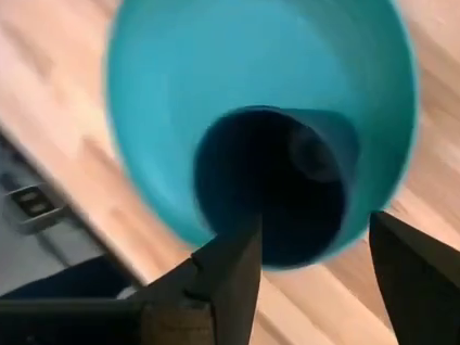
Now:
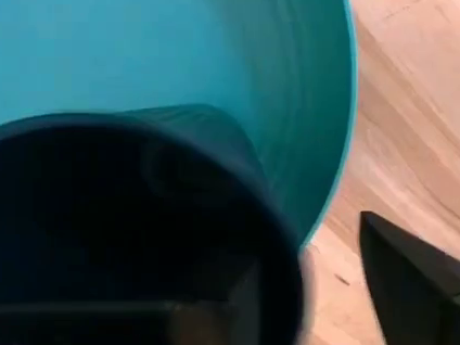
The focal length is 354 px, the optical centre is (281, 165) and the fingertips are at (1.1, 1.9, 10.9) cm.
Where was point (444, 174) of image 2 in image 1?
out of view
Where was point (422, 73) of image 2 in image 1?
out of view
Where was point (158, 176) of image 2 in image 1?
[299, 157]
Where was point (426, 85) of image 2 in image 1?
out of view
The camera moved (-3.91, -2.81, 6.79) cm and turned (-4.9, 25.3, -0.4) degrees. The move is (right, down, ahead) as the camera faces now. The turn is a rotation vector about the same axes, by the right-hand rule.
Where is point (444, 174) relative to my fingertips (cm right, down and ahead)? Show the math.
Match in image 1: out of view, so can't triangulate
Estimated depth ~ 17.0 cm
Right of the camera = (x - centre x) * depth / focal length = (444 - 281) * 17.0 / 354 = 7.8 cm
Down from the camera = (y - centre y) * depth / focal length = (174 - 165) * 17.0 / 354 = 0.4 cm
From the fingertips = (right, down, depth) - fingertips = (7.8, 0.4, 17.0) - (1.1, 1.9, 10.9) = (6.7, -1.5, 6.1) cm
Would closing now pinch that exact spot? no
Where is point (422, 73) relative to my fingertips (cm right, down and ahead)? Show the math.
Match in image 1: out of view, so can't triangulate
Estimated depth ~ 15.9 cm
Right of the camera = (x - centre x) * depth / focal length = (422 - 281) * 15.9 / 354 = 6.3 cm
Down from the camera = (y - centre y) * depth / focal length = (73 - 165) * 15.9 / 354 = -4.1 cm
From the fingertips = (right, down, depth) - fingertips = (6.3, -4.1, 15.9) - (1.1, 1.9, 10.9) = (5.2, -6.0, 5.0) cm
Would closing now pinch that exact spot? no
